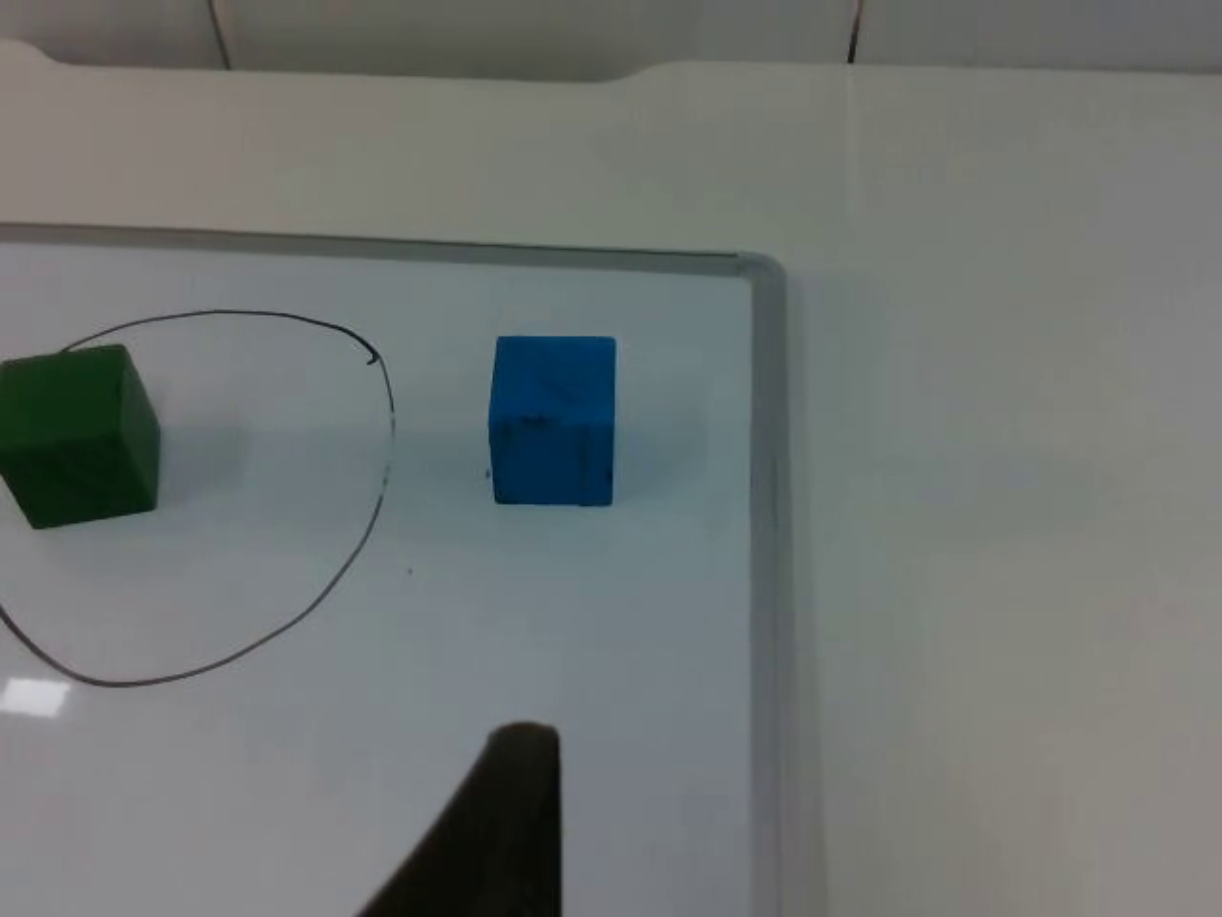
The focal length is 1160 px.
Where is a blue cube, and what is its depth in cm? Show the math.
Location: (556, 421)
Opposite edges: (552, 337), (552, 503)
Size in the image = 503 - 337 = 166 px
Real size: about 6.7 cm
Depth = focal length * real size / size in the image = 1160 * 6.7 / 166 = 46.8 cm
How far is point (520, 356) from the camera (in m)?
0.460
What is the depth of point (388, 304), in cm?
56.1
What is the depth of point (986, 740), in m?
0.406
